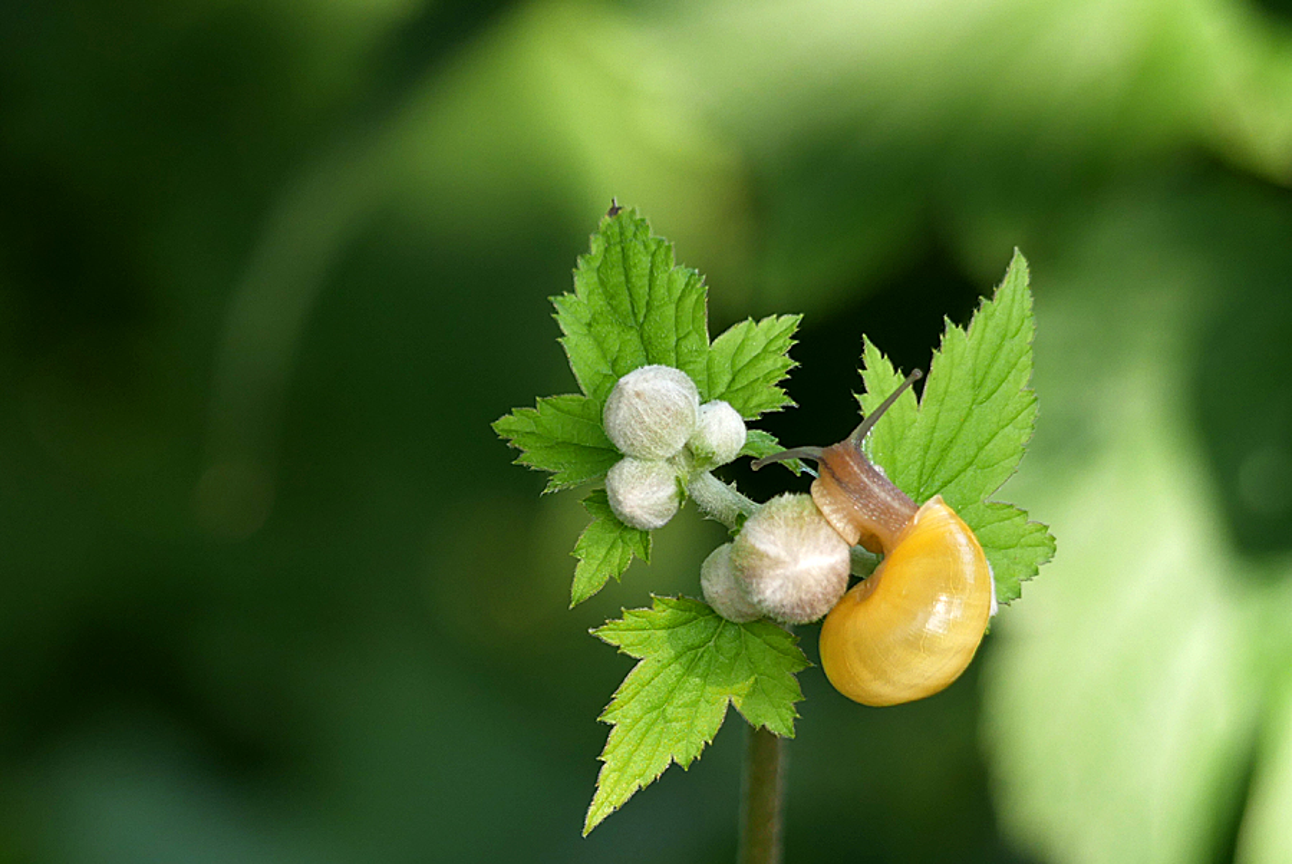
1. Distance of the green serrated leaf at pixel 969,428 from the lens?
17.2 centimeters
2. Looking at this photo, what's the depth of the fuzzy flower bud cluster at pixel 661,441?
15.1 centimeters
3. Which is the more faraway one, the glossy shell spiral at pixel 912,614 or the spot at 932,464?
The spot at 932,464
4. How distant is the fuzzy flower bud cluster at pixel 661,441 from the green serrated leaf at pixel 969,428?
3.8 centimeters
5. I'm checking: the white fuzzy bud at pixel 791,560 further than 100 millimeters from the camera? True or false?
True
